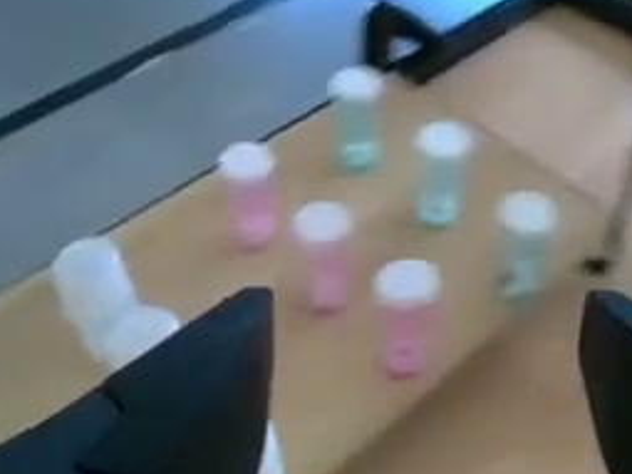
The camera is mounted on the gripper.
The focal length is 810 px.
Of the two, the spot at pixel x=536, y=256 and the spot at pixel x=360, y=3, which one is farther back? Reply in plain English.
Comparing the spot at pixel x=536, y=256 with the spot at pixel x=360, y=3, the object at greater depth is the spot at pixel x=360, y=3.

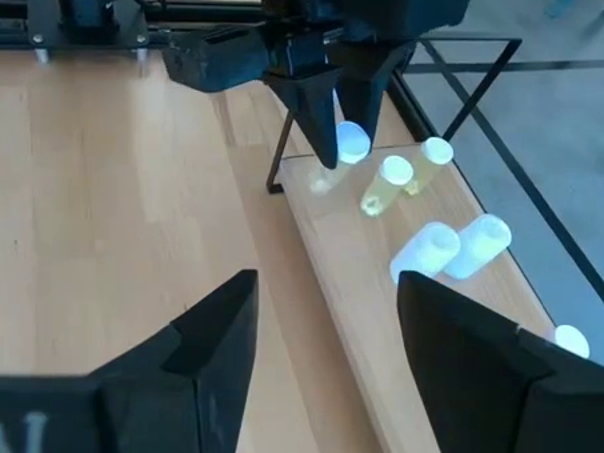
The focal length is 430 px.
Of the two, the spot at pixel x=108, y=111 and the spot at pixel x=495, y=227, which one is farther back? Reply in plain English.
Comparing the spot at pixel x=108, y=111 with the spot at pixel x=495, y=227, the object at greater depth is the spot at pixel x=108, y=111.

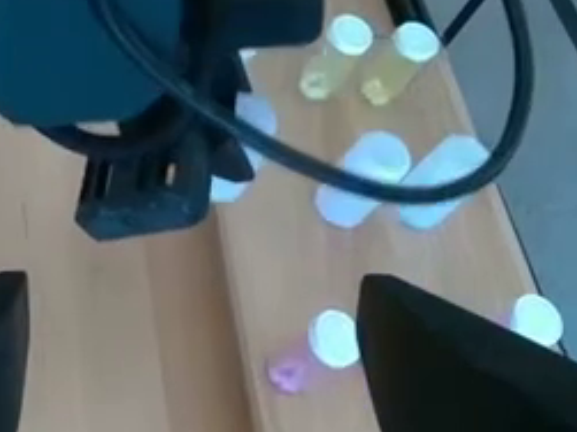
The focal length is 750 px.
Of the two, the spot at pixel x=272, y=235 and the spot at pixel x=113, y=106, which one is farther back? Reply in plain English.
Comparing the spot at pixel x=272, y=235 with the spot at pixel x=113, y=106, the object at greater depth is the spot at pixel x=272, y=235.

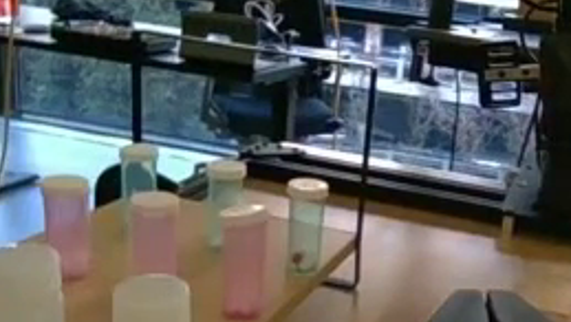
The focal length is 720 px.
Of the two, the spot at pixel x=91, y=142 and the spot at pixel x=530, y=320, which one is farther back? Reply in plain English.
Comparing the spot at pixel x=91, y=142 with the spot at pixel x=530, y=320, the object at greater depth is the spot at pixel x=91, y=142.

